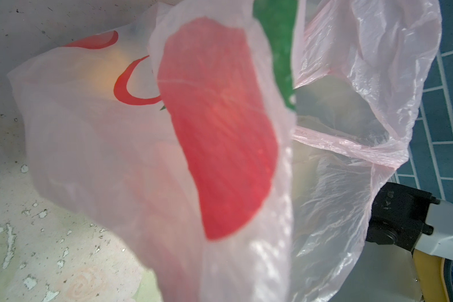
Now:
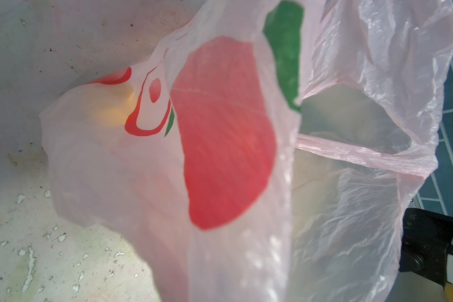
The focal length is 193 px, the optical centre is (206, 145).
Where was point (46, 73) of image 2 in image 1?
[13, 37]
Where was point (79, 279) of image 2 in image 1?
[63, 255]
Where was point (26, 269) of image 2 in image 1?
[5, 246]
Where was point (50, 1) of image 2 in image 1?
out of view
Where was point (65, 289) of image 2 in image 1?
[49, 265]
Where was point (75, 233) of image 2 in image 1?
[57, 209]
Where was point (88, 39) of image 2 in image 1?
[60, 0]
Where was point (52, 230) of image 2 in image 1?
[31, 206]
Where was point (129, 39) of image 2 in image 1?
[108, 4]
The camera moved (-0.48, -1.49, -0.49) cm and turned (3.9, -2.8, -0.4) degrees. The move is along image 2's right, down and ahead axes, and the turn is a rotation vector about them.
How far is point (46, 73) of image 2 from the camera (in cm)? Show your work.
Same point in image 1: (13, 37)
Lens distortion: small, but non-square pixels can throw off triangulation
Depth ≈ 22.5 cm
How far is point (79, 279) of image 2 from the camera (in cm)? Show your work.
Same point in image 1: (63, 255)
Lens distortion: small, but non-square pixels can throw off triangulation
Depth ≈ 22.1 cm
